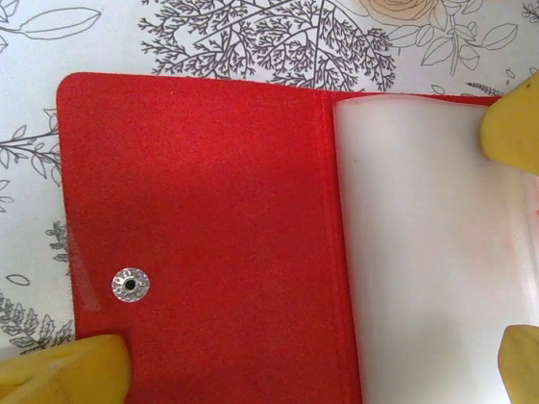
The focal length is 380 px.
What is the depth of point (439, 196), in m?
0.116
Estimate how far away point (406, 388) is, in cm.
10.8
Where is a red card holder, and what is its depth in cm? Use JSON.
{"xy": [200, 184], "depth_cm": 10.4}
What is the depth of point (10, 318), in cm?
9.1
